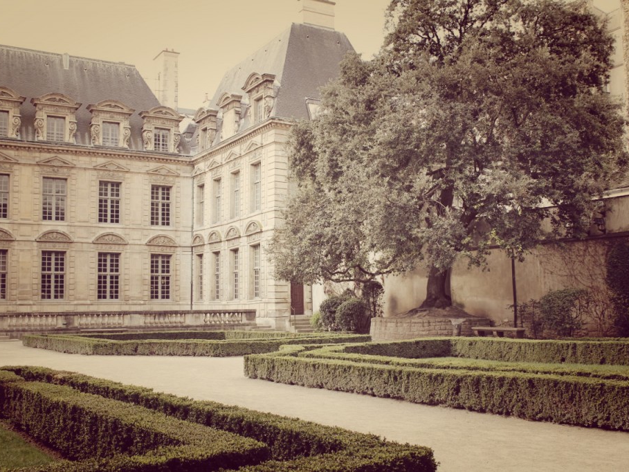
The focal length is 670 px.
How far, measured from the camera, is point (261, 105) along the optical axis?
98.7 ft

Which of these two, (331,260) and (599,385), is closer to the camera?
(599,385)

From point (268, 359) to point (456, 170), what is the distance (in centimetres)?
807

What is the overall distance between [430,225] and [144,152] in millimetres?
21516

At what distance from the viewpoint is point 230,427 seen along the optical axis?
6818 mm

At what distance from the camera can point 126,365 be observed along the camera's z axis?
15294mm

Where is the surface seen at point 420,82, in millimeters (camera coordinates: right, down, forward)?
(2949, -4289, 18680)

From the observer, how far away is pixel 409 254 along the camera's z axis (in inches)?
757

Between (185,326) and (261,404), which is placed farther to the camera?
(185,326)

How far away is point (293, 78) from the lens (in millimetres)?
30638

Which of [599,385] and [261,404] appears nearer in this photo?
[599,385]

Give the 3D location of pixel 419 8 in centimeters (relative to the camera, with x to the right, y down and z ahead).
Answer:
(300, -649, 1913)

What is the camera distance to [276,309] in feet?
92.6

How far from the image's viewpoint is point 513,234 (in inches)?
701

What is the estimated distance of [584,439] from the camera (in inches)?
290

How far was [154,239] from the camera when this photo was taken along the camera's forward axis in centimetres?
3641

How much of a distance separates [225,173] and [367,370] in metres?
23.7

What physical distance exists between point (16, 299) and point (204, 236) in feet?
32.0

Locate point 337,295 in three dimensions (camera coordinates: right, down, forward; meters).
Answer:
(0.88, 2.32, 25.94)

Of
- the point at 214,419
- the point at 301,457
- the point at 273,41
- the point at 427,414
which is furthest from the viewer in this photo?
the point at 273,41

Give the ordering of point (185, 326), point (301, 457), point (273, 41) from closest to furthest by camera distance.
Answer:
point (301, 457) → point (185, 326) → point (273, 41)

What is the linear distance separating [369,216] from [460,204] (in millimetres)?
6800

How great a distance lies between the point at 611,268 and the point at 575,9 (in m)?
7.23
